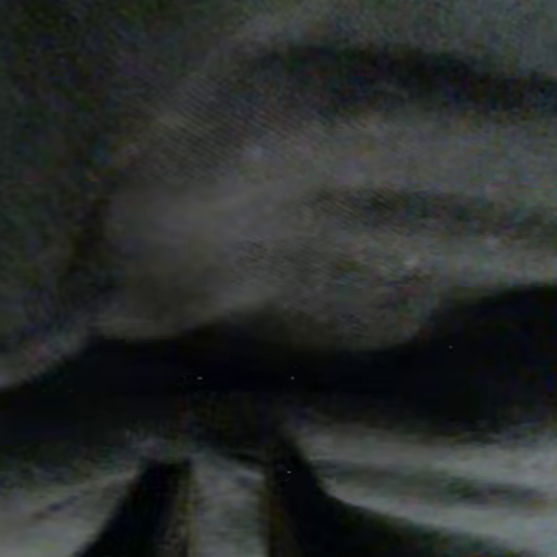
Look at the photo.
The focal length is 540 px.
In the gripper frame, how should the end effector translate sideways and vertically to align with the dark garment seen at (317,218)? right by 0.014 meters and up by 0.042 meters
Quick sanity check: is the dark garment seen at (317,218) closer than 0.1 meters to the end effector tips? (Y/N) Y
